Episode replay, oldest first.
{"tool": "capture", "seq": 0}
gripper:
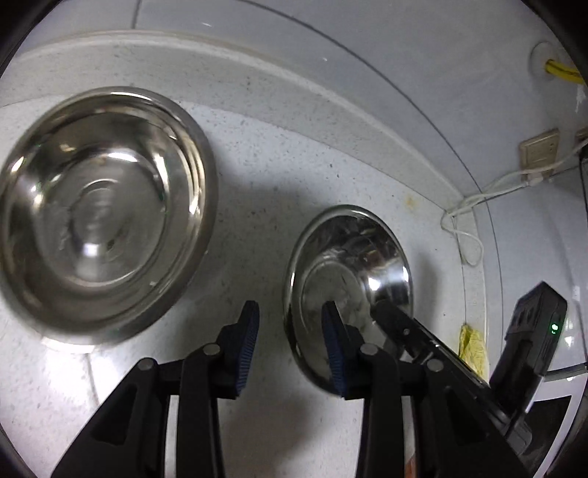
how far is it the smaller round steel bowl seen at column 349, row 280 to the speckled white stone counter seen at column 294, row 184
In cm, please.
They're about 8.2 cm apart.
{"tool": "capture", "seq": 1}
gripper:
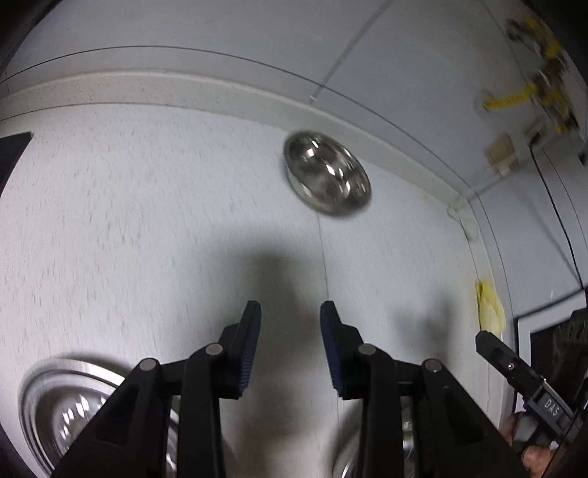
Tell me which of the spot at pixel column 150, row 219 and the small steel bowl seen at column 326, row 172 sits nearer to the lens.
The spot at pixel column 150, row 219, by the look of it.
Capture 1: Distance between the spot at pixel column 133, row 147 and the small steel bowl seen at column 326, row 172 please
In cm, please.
About 24.6 cm.
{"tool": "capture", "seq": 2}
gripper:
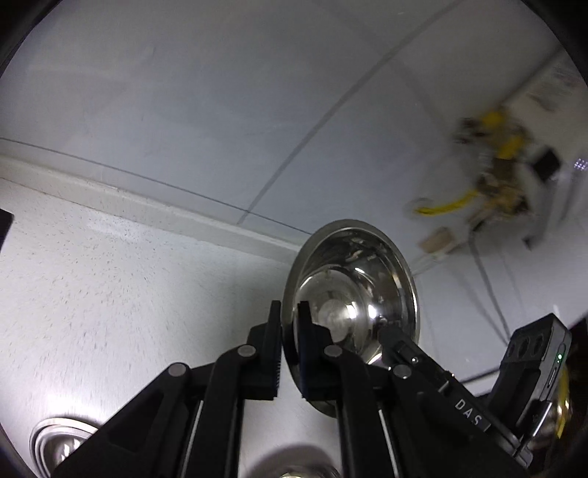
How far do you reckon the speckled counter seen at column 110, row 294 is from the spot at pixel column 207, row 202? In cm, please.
19.7 cm or so.
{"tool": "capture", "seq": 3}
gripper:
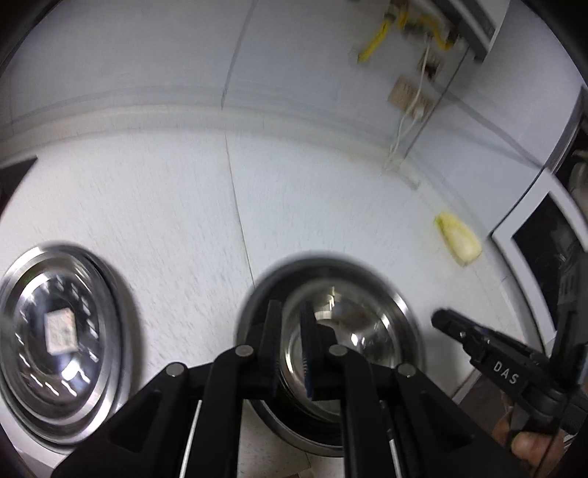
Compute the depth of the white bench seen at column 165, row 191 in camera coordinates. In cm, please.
I'd estimate 27.2 cm.
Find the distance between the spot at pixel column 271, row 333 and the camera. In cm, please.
The depth is 9.0 cm.
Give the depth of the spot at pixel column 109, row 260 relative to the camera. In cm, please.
Looks like 18.4 cm.
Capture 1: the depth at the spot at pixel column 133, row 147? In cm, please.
Roughly 19.3 cm.
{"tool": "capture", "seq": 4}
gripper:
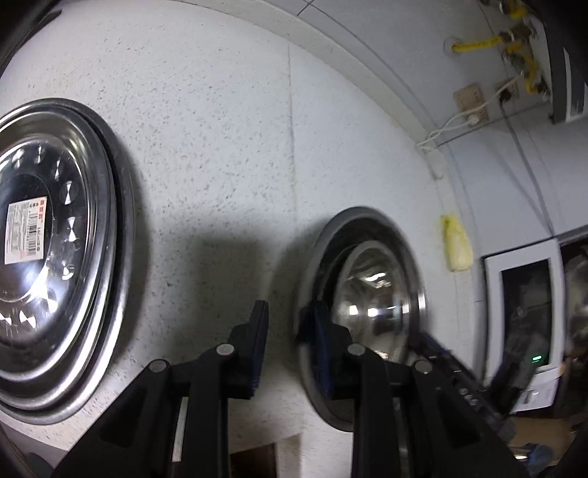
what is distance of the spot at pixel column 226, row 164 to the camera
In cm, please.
Close to 17.0 cm.
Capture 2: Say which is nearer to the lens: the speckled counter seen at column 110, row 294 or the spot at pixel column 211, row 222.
The speckled counter seen at column 110, row 294, by the look of it.
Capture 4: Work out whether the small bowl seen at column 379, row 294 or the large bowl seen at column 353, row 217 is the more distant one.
My answer is the small bowl.
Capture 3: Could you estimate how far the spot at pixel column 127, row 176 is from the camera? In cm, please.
26.5 cm, roughly.
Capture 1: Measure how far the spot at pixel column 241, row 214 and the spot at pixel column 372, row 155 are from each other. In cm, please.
Estimated: 27.5 cm.
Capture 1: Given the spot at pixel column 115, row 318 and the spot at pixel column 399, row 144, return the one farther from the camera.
The more distant is the spot at pixel column 399, row 144.
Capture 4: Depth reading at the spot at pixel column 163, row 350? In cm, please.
Depth: 11.4 cm.
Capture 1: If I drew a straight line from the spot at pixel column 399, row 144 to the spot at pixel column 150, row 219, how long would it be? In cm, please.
Looks like 40.6 cm.
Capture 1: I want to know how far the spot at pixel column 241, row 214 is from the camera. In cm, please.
It's roughly 22.4 cm from the lens.
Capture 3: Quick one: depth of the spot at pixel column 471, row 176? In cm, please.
About 44.0 cm.
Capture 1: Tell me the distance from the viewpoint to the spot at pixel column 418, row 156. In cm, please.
That's 37.8 cm.
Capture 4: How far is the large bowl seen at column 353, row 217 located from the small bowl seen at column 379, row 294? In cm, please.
8.6 cm
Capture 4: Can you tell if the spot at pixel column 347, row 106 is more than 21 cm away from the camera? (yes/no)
yes
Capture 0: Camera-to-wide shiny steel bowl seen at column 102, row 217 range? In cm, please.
Close to 9.0 cm.
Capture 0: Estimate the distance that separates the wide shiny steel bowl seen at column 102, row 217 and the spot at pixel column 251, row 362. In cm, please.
~11.7 cm
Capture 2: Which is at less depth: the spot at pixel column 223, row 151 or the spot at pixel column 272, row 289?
The spot at pixel column 223, row 151, I think.
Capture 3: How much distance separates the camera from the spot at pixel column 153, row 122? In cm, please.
About 34.8 cm.
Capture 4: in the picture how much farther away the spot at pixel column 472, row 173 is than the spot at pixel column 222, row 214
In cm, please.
Roughly 31.6 cm farther from the camera.
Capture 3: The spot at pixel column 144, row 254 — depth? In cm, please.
Approximately 20.6 cm.
